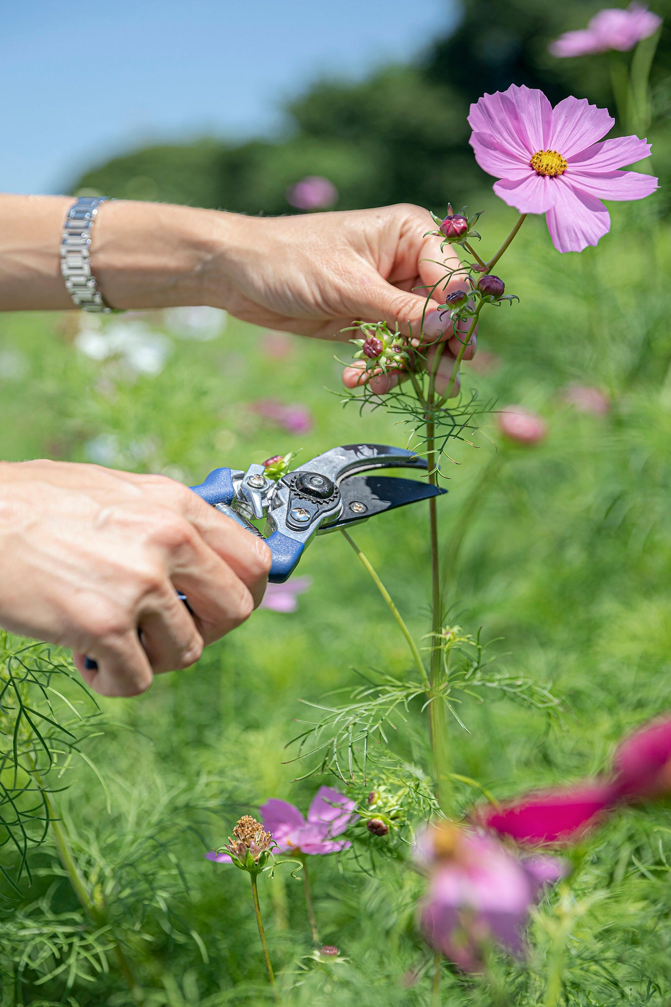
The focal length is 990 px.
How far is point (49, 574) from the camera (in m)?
0.357
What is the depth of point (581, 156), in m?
0.394
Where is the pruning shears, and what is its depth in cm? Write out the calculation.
Pixel: (311, 499)
Endpoints: (85, 662), (426, 465)
Span in pixels = sqrt((426 - 85)**2 + (662 - 465)**2) = 394 px
Physical span ~ 18.0 cm
Distance from the camera = focal length * physical span / span in pixels = 990 * 18.0 / 394 = 45.2 cm
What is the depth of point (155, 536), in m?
0.362
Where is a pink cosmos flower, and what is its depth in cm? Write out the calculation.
Pixel: (557, 162)
Endpoints: (471, 106), (640, 199)
Span in pixels = sqrt((640 - 471)**2 + (199 - 106)**2) = 193 px
Physical span ~ 7.5 cm
Distance from the camera = focal length * physical span / span in pixels = 990 * 7.5 / 193 = 38.5 cm
